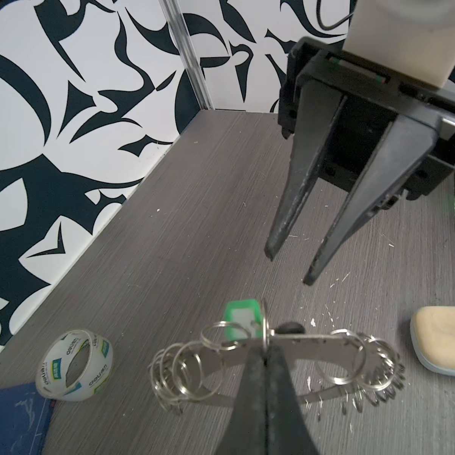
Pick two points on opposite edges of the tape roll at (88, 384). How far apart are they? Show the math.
Physical size ≈ 10.2 cm
Edges: (44, 356), (107, 378)
Apparent size = √((107 - 44)² + (378 - 356)²) = 67 px
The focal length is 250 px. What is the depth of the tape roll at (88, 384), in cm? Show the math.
Distance = focal length · physical size / apparent size = 250 · 10.2 / 67 = 38.1 cm
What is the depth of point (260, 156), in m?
0.65
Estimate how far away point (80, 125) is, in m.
0.55
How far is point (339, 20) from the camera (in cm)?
59.1
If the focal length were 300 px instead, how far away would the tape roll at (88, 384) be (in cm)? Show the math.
Distance = focal length · physical size / apparent size = 300 · 10.2 / 67 = 45.7 cm
